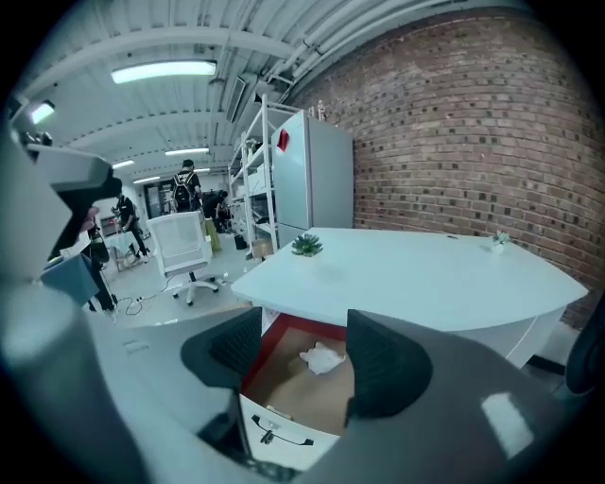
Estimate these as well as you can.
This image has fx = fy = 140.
Question: distance camera the point at <294, 231>
[m]
Answer: About 1.1 m

Question: What's the distance to the point at <202, 141> from the camera position in m?
Answer: About 2.9 m

Question: Is the point at <217, 295> nearer to the camera than the point at <240, 244>, or the other way round?
Answer: The point at <217, 295>

Question: Is it the case that the point at <209, 164> is closer to the camera than the point at <341, 261>?
Answer: No

